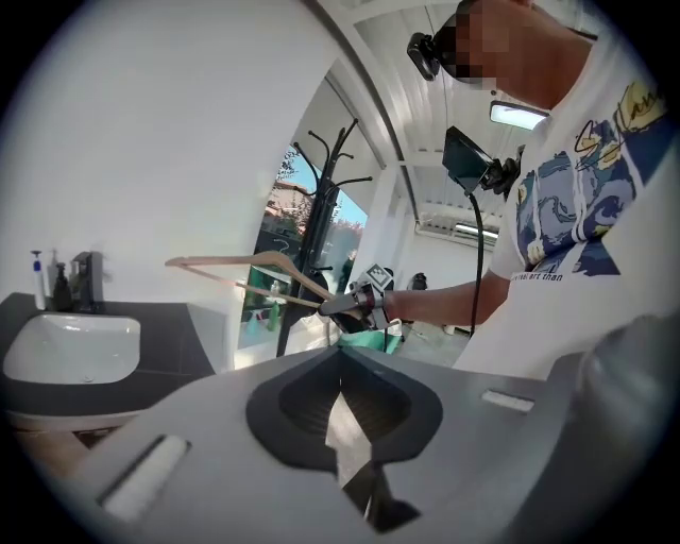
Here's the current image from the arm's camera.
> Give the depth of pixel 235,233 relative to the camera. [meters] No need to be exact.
0.65 m
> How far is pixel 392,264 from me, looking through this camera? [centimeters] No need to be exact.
324 cm
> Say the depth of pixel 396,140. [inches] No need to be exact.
68 in
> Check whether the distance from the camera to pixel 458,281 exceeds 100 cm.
yes
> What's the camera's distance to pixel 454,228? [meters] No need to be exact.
3.58 m
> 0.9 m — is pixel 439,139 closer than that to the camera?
no
